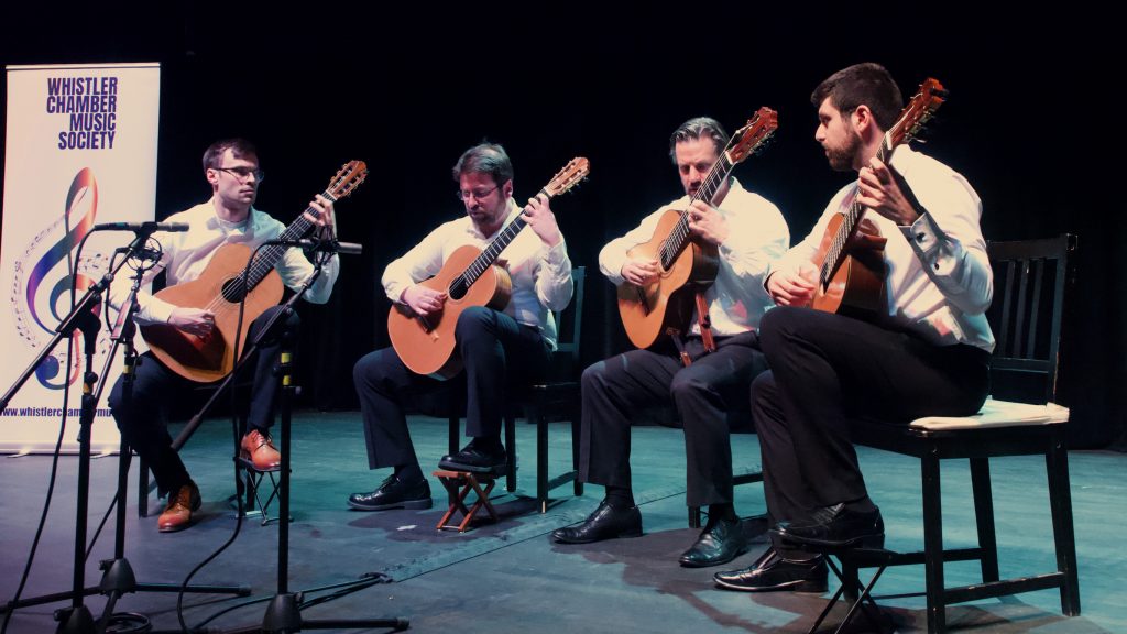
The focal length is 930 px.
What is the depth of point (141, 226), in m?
2.113
